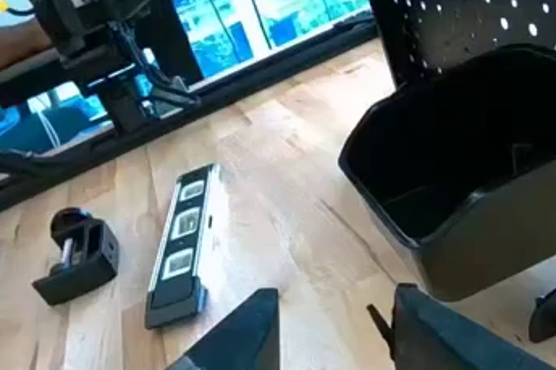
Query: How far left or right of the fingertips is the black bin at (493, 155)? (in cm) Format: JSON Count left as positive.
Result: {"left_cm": -10.1}
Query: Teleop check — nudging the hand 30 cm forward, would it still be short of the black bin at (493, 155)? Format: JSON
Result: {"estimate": false}
